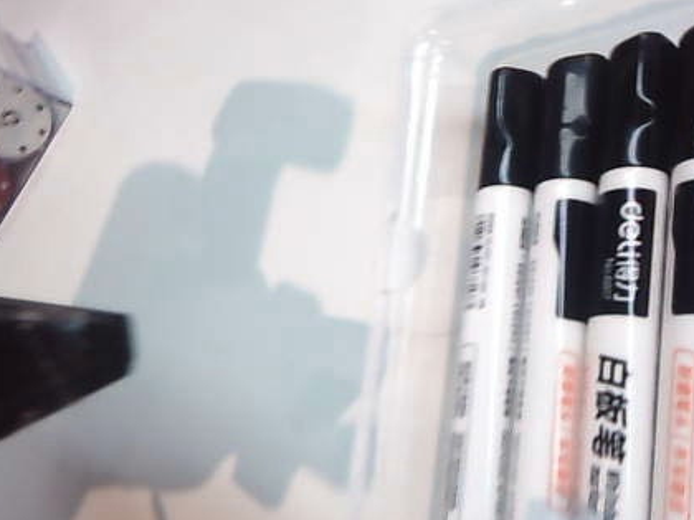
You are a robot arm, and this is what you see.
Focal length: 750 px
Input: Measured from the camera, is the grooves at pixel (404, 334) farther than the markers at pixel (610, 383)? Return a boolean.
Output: True
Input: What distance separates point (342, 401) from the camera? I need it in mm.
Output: 220 millimeters.
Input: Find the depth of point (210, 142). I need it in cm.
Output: 29.9 centimeters.
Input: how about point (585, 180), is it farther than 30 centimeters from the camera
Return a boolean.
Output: False
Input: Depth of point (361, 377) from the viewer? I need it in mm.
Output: 218 millimeters.
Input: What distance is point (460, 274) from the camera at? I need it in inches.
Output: 8.1 inches.
